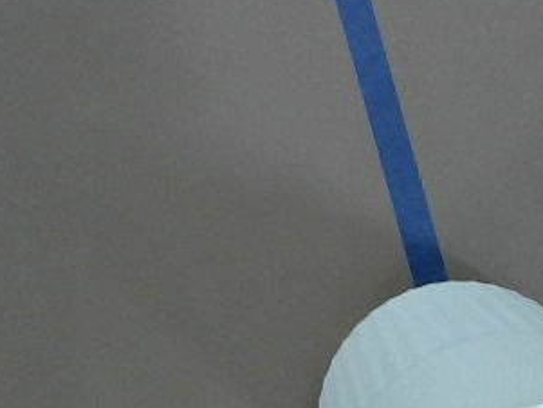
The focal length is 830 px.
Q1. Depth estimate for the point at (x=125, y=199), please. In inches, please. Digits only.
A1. 9.4

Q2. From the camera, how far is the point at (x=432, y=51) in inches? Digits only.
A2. 9.3

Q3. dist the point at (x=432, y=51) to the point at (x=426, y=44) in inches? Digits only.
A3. 0.1

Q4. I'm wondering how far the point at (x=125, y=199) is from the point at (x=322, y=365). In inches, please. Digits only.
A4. 2.9

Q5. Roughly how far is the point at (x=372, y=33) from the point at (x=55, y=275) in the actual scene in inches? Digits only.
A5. 4.5

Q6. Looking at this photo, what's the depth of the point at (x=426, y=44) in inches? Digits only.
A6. 9.3

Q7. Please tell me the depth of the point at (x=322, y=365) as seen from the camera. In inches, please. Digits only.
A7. 9.5

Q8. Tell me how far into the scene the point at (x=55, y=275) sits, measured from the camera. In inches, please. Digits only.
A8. 9.5

